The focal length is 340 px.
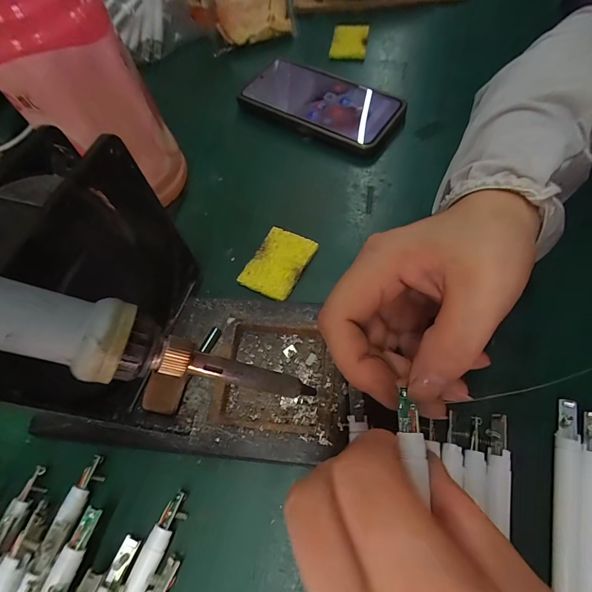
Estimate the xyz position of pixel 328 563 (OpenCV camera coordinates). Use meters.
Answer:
(0.009, 0.075, 0.097)

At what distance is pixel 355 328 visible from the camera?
14.4cm

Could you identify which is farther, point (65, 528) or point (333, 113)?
point (333, 113)

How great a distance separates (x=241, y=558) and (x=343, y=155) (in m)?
0.307

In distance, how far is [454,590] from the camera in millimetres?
78

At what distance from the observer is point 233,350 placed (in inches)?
8.94

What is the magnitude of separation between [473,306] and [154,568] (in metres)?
0.203

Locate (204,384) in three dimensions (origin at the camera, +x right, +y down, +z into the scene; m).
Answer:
(-0.058, 0.056, 0.219)

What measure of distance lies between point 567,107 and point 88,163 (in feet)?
0.889

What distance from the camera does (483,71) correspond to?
19.83 inches

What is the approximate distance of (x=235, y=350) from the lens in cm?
22.8

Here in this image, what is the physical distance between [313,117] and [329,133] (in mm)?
25

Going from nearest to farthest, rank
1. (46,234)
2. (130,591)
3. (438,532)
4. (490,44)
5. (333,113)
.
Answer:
(438,532) < (46,234) < (130,591) < (333,113) < (490,44)

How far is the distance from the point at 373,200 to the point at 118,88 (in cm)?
19.8

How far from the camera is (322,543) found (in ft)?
0.330

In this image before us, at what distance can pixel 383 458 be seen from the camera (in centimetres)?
10.5

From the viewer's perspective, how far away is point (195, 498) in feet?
0.657

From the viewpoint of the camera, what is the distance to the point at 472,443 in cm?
19.4

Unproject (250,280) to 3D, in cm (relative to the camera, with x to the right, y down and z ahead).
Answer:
(-3.4, -1.1, 25.7)

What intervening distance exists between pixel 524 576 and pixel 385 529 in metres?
0.053

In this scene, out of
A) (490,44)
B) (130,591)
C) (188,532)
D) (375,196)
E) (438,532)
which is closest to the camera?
(438,532)

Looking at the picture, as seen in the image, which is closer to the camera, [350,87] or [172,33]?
[350,87]

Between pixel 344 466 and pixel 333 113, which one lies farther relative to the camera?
pixel 333 113
